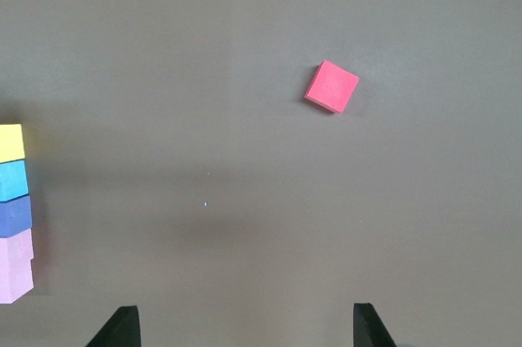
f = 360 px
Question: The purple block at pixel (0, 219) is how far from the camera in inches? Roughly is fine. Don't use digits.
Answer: Twenty-three inches.

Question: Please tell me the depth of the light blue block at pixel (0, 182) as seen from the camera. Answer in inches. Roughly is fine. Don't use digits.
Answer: Twenty-three inches.

